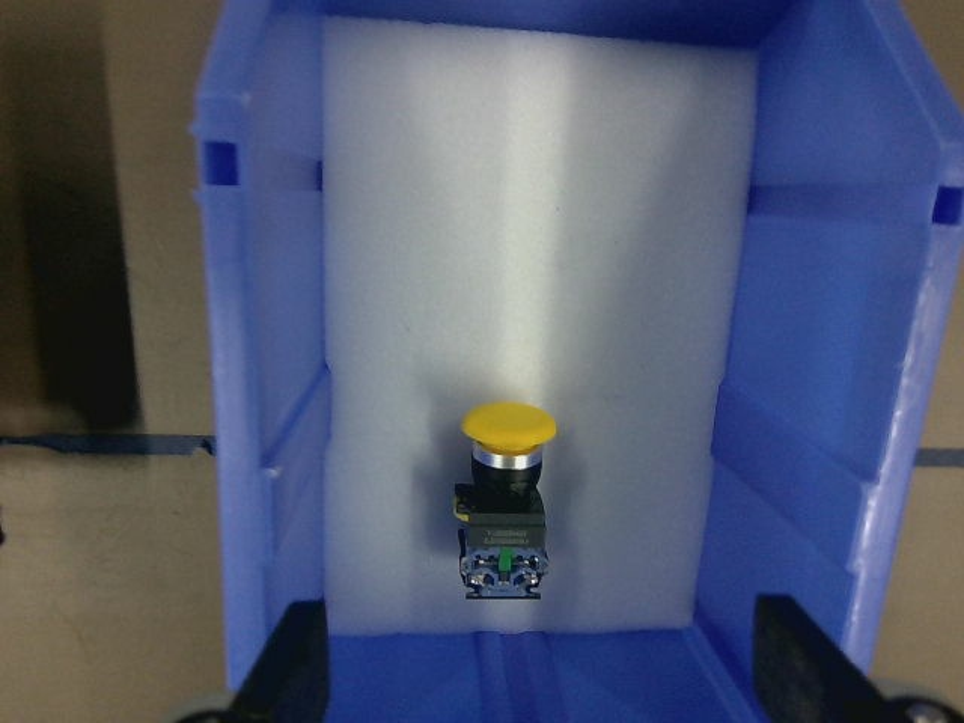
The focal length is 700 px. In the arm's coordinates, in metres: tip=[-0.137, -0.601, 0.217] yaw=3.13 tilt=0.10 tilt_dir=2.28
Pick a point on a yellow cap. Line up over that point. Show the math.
Yellow cap: at (506, 428)
Where the gripper would land: (487, 423)
Error right in the image ~ 0.008 m
Error up in the image ~ -0.003 m
Image right, in the arm's axes = (cos(yaw), sin(yaw)) = (cos(3.13), sin(3.13)) = (-1.000, 0.012)
Image up, in the arm's axes = (-sin(yaw), cos(yaw)) = (-0.012, -1.000)
Move = error right * image right + error up * image up = 0.008 * (-1.000, 0.012) + (-0.003) * (-0.012, -1.000) = (-0.008, 0.003) m
New position = tip + move = (-0.137, -0.601) + (-0.008, 0.003) = (-0.145, -0.598) m
Length of the move = sqrt((-0.008)**2 + 0.003**2) = 0.009 m
Lined up before moving (within 0.02 m)? 0.009 < 0.02, so yes
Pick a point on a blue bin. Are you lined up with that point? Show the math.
Blue bin: at (851, 241)
Where the gripper would land: (487, 423)
Error right in the image ~ 0.133 m
Error up in the image ~ 0.079 m
Image right, in the arm's axes = (cos(yaw), sin(yaw)) = (cos(3.13), sin(3.13)) = (-1.000, 0.012)
Image up, in the arm's axes = (-sin(yaw), cos(yaw)) = (-0.012, -1.000)
Move = error right * image right + error up * image up = 0.133 * (-1.000, 0.012) + 0.079 * (-0.012, -1.000) = (-0.134, -0.077) m
New position = tip + move = (-0.137, -0.601) + (-0.134, -0.077) = (-0.271, -0.678) m
Length of the move = sqrt((-0.134)**2 + (-0.077)**2) = 0.155 m
Lined up (within 0.02 m)? 0.155 >= 0.02, so no
